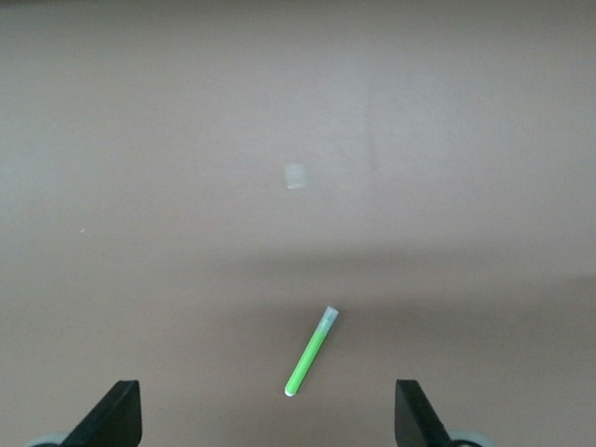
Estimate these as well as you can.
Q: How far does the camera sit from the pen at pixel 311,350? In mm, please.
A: Roughly 558 mm
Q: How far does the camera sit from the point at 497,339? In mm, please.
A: Roughly 534 mm
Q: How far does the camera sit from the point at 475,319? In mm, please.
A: Roughly 535 mm
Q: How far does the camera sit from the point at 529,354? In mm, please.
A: Roughly 532 mm
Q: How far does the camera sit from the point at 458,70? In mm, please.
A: Roughly 507 mm
